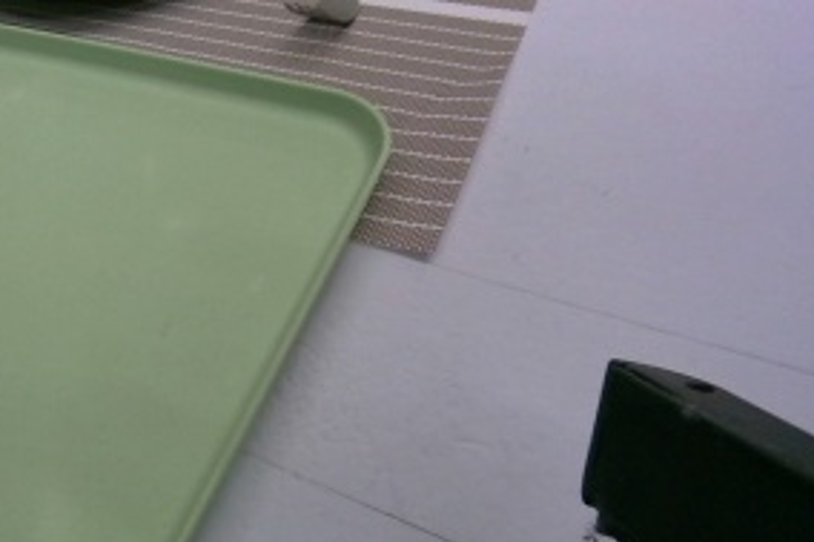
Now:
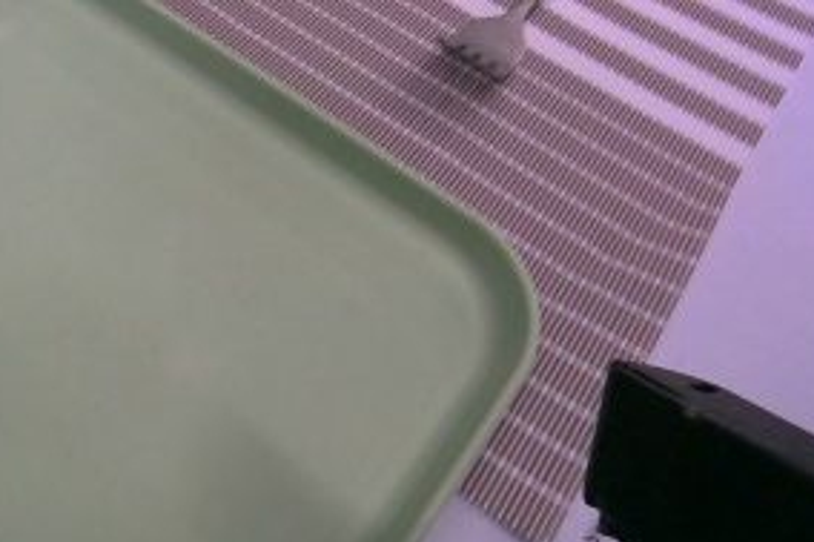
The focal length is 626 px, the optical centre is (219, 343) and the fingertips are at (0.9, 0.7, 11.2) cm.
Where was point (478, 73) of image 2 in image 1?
[331, 26]
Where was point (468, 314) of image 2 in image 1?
[349, 151]
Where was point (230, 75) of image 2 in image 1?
[165, 69]
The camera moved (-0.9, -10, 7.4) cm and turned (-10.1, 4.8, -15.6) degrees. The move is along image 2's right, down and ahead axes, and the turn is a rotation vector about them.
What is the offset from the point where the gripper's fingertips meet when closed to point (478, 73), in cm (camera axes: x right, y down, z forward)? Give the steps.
Same point in image 1: (331, 26)
Lens distortion: small
Corrected for the turn = (331, 26) rotated by (10.1, -4.8, 15.6) degrees = (391, -78)
Parallax in y = -78 - 73 = -151 px
Pixels from centre = -78 - 343 = -421 px
Depth = (focal length * move down - pixels from centre * move ahead) / parallax = (626 * (-10) - (-421) * 7.4) / (-151) = (-6260 - (-3115.4)) / (-151) = -3144.6 / (-151) = 20.8 cm
Right of the camera: about 8.7 cm
Down from the camera: about -9.1 cm
From the fingertips = (right, down, depth) - fingertips = (8.7, -9.1, 20.8) - (0.9, 0.7, 11.2) = (7.8, -9.8, 9.6) cm
Would closing now pinch that exact spot? no
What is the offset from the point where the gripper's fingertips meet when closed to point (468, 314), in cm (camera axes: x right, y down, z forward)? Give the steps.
Same point in image 1: (349, 151)
Lens distortion: small
Corrected for the turn = (349, 151) rotated by (10.1, -4.8, 15.6) degrees = (367, 67)
Parallax in y = 67 - 314 = -247 px
Pixels from centre = 67 - 343 = -276 px
Depth = (focal length * move down - pixels from centre * move ahead) / parallax = (626 * (-10) - (-276) * 7.4) / (-247) = (-6260 - (-2042.4)) / (-247) = -4217.6 / (-247) = 17.1 cm
Right of the camera = (x - centre x) * depth / focal length = (468 - 219) * 17.1 / 626 = 6.8 cm
Down from the camera = (y - centre y) * depth / focal length = (314 - 343) * 17.1 / 626 = -0.8 cm
From the fingertips = (right, down, depth) - fingertips = (6.8, -0.8, 17.1) - (0.9, 0.7, 11.2) = (5.9, -1.5, 5.9) cm
Would closing now pinch that exact spot? no
